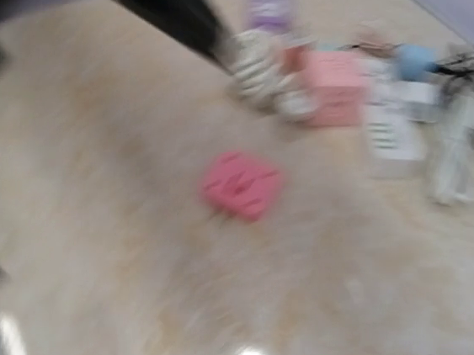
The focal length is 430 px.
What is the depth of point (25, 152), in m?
0.41
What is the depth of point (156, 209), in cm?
38.5
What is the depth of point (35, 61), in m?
0.51
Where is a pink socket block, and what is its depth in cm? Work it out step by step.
Location: (242, 184)
Edges: (209, 171), (274, 198)
Size in pixels = sqrt((274 - 209)^2 + (198 - 171)^2) = 70 px
Actual size: about 6.6 cm
Distance = focal length * actual size / size in pixels = 430 * 6.6 / 70 = 40.5 cm
